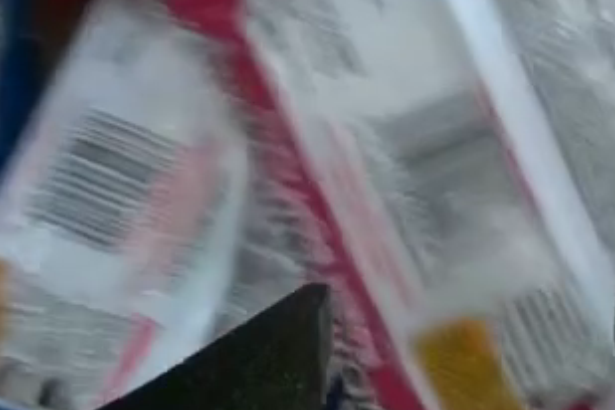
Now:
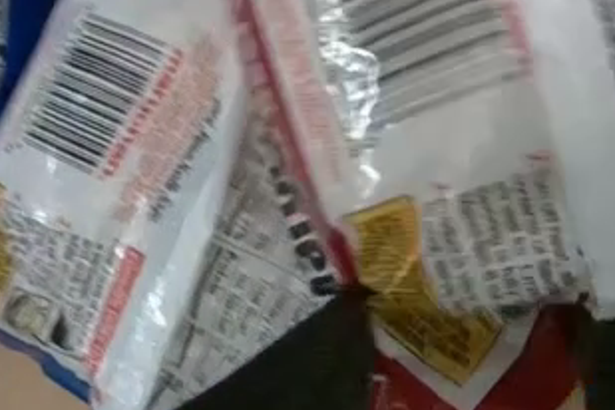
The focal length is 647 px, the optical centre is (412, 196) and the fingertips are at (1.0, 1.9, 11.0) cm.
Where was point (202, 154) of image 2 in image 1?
[210, 237]
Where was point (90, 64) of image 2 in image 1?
[96, 155]
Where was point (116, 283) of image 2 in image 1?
[130, 349]
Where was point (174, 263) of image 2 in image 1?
[186, 330]
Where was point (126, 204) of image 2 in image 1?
[139, 279]
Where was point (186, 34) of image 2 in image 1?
[189, 133]
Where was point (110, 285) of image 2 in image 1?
[123, 351]
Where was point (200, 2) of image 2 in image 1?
[199, 106]
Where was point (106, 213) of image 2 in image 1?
[119, 288]
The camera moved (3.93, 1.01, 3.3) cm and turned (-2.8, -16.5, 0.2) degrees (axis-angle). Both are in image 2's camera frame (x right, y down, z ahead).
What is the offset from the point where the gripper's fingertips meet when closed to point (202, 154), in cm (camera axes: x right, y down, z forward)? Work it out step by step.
In image 1: (210, 237)
Lens distortion: small
Corrected for the turn = (210, 237) rotated by (2.8, 16.5, -0.2) degrees = (403, 204)
Parallax in x = 403 − 202 = 201 px
Pixels from centre = 403 − 412 = -9 px
Depth = (focal length × move right − pixels from centre × move ahead) / parallax = (647 × 3.93 − (-9) × 3.3) / 201 = (2542.71 − (-29.7)) / 201 = 2572.41 / 201 = 12.8 cm
Right of the camera = (x − centre x) × depth / focal length = (202 − 412) × 12.8 / 647 = -4.2 cm
Down from the camera = (y − centre y) × depth / focal length = (154 − 196) × 12.8 / 647 = -0.8 cm
From the fingertips = (right, down, depth) − fingertips = (-4.2, -0.8, 12.8) − (1.0, 1.9, 11.0) = (-5.2, -2.7, 1.8) cm
Between the fingers? no
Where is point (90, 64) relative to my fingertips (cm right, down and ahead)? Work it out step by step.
In image 1: (96, 155)
Lens distortion: small
Corrected for the turn = (96, 155) rotated by (2.8, 16.5, -0.2) degrees = (302, 129)
Parallax in x = 302 − 90 = 212 px
Pixels from centre = 302 − 412 = -110 px
Depth = (focal length × move right − pixels from centre × move ahead) / parallax = (647 × 3.93 − (-110) × 3.3) / 212 = (2542.71 − (-363)) / 212 = 2905.71 / 212 = 13.7 cm
Right of the camera = (x − centre x) × depth / focal length = (90 − 412) × 13.7 / 647 = -6.8 cm
Down from the camera = (y − centre y) × depth / focal length = (64 − 196) × 13.7 / 647 = -2.8 cm
From the fingertips = (right, down, depth) − fingertips = (-6.8, -2.8, 13.7) − (1.0, 1.9, 11.0) = (-7.8, -4.7, 2.7) cm
Between the fingers? no
